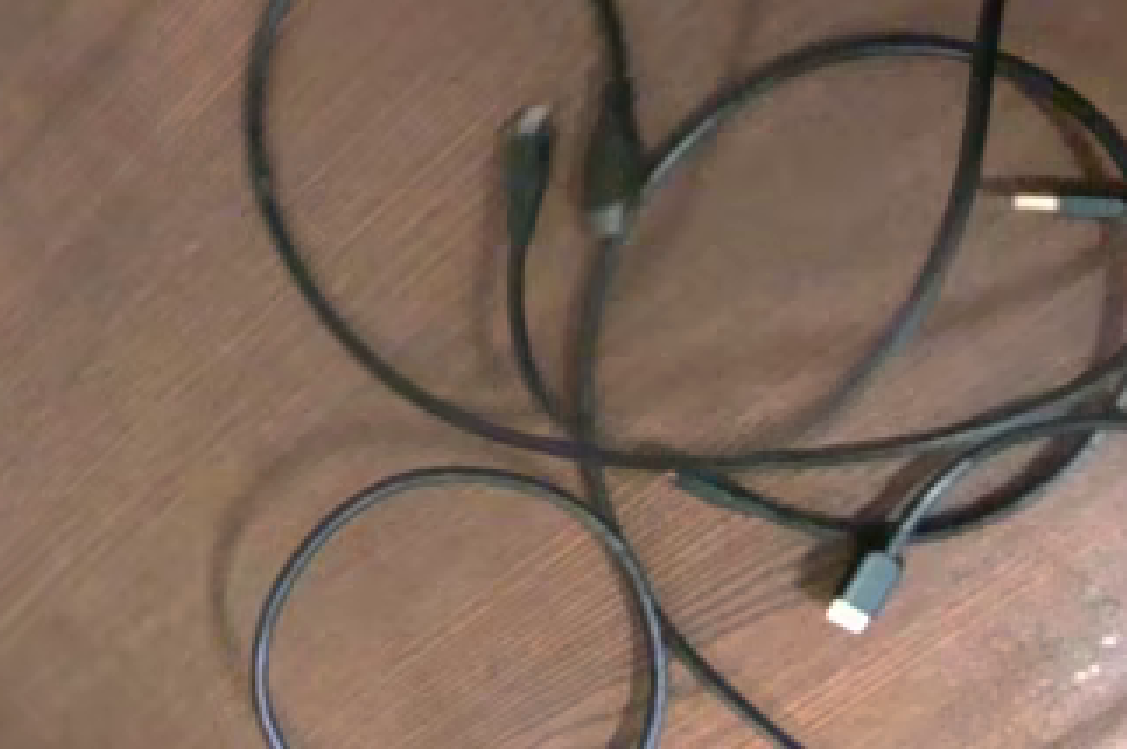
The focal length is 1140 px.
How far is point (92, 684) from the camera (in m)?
0.45
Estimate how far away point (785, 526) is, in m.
0.37
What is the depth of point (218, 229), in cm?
42.3
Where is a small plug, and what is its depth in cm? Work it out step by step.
Position in the image: (869, 586)
Endpoints: (843, 625), (891, 556)
Size in pixels = √((891 − 843)² + (625 − 556)²) = 84 px
Real size ≈ 2.7 cm
Distance from the camera = focal length × real size / size in pixels = 1140 × 2.7 / 84 = 36.6 cm
